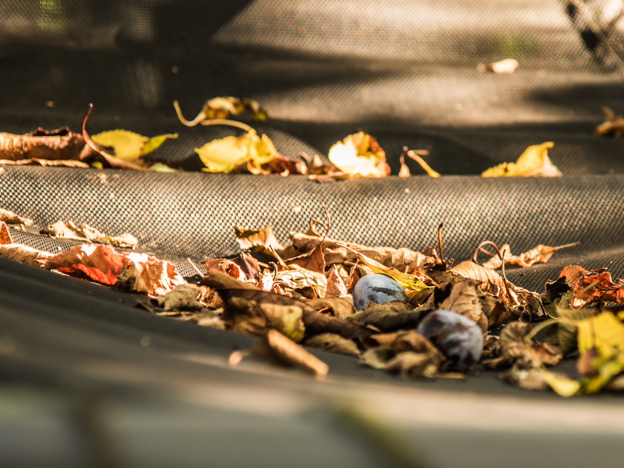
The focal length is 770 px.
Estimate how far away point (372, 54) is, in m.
0.84
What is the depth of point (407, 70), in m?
0.82
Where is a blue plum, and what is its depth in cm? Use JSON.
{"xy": [453, 336], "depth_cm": 37.0}
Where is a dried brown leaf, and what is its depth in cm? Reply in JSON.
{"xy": [19, 144], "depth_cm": 59.7}
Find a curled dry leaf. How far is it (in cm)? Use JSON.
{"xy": [252, 312], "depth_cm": 38.7}
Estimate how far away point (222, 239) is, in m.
0.55
